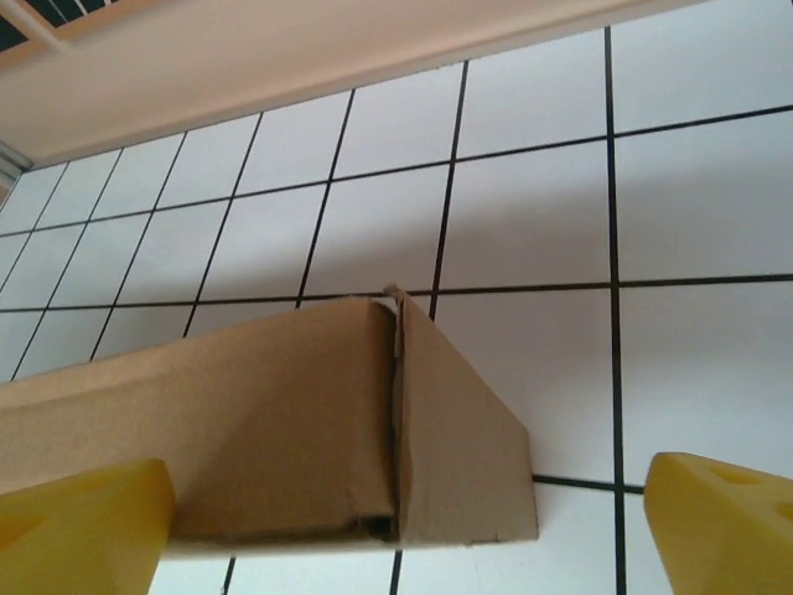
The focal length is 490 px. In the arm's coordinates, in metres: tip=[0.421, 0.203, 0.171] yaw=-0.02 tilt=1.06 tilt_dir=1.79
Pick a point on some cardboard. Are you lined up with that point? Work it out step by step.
Cardboard: at (331, 422)
Where the gripper would land if lowered vertically: (412, 486)
Offset right in the picture ≈ -0.011 m
Offset up in the picture ≈ 0.010 m
Picture right, in the arm's axes = (cos(yaw), sin(yaw)) = (cos(-0.02), sin(-0.02)) = (1.000, -0.020)
Picture up, in the arm's axes = (-sin(yaw), cos(yaw)) = (0.020, 1.000)
Move = offset right × picture right + offset up × picture up = -0.011 × (1.000, -0.020) + 0.010 × (0.020, 1.000) = (-0.011, 0.010) m
Goal = tip + move = (0.421, 0.203) + (-0.011, 0.010) = (0.410, 0.213) m
Distance to move = √((-0.011)² + 0.010²) = 0.015 m
Lined up (within 0.02 m)? 0.015 < 0.02, so yes
